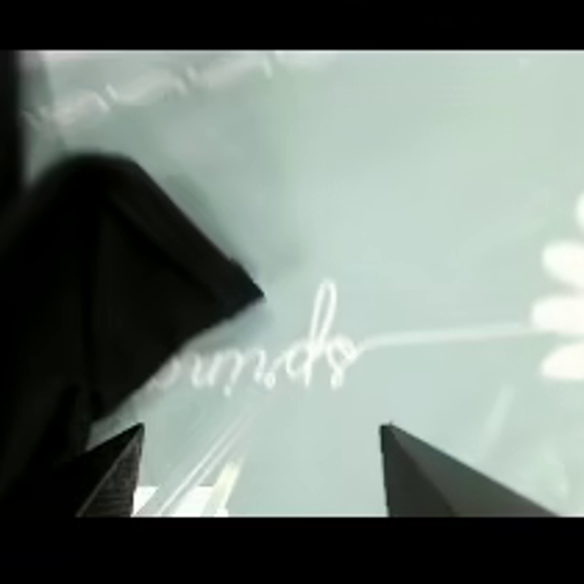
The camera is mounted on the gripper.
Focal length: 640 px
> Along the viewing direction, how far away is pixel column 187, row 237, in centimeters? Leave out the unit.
26.8
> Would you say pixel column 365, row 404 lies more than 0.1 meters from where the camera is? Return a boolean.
True
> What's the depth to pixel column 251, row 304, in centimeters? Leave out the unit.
26.9
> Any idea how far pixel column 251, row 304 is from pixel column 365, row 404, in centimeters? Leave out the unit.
6.4
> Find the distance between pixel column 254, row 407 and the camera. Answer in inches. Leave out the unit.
11.2
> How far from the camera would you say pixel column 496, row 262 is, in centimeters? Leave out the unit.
23.7
